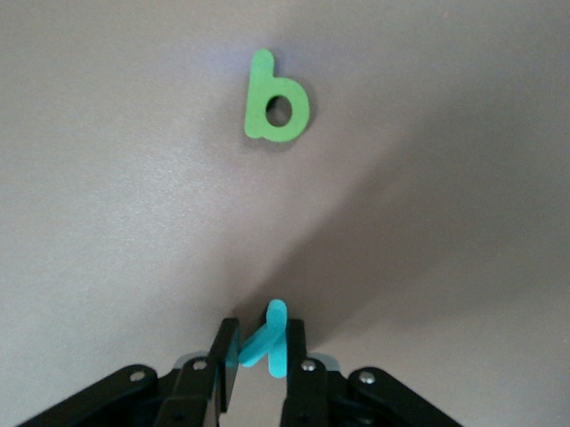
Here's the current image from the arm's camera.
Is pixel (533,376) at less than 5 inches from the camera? No.
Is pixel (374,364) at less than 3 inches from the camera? No.
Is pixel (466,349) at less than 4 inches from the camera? No.
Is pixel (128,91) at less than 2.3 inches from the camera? No.
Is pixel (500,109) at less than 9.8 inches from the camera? Yes.
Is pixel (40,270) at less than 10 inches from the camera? Yes.
